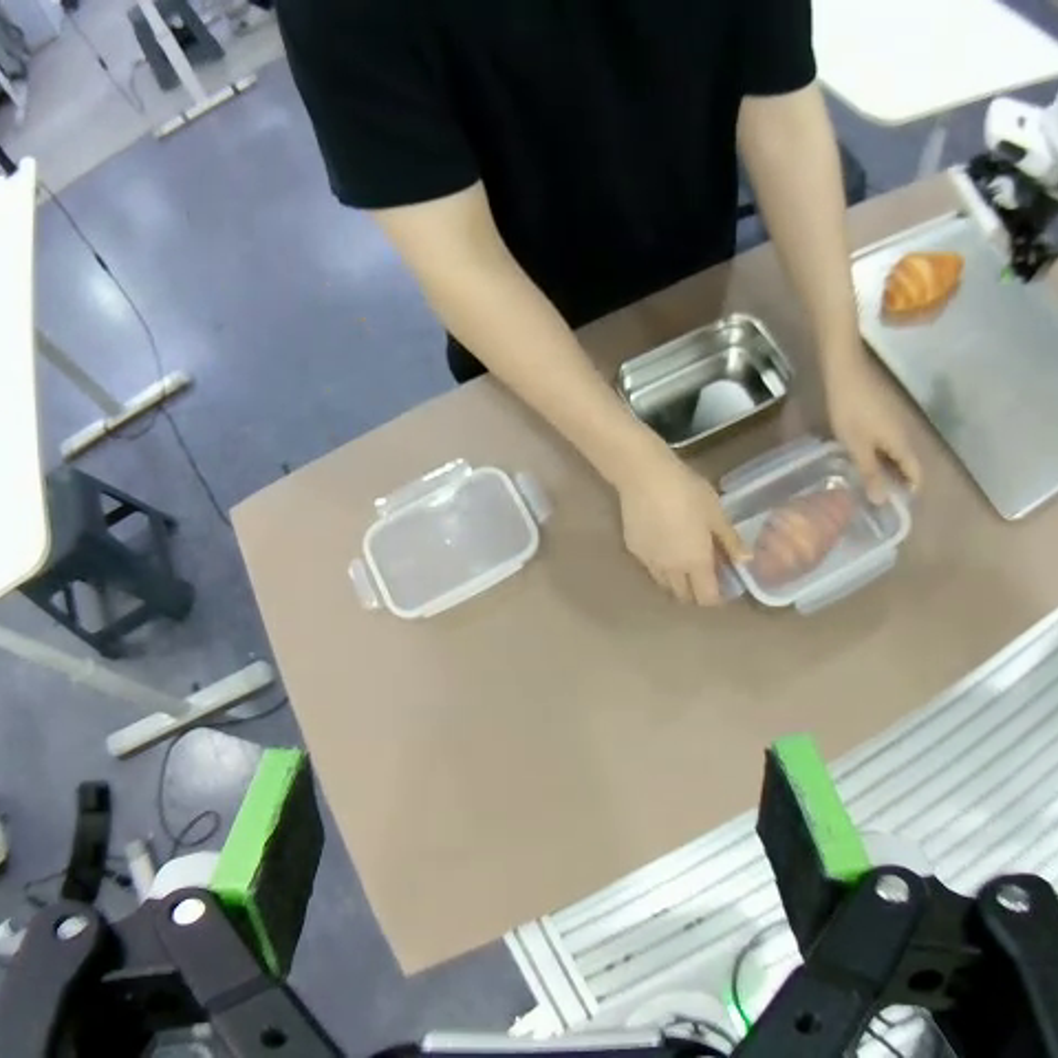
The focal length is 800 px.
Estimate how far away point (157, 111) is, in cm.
299.4
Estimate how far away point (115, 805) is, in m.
1.770
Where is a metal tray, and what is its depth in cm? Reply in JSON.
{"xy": [726, 373], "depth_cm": 93.1}
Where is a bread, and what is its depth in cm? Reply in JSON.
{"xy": [922, 281], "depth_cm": 89.3}
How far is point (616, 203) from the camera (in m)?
0.812
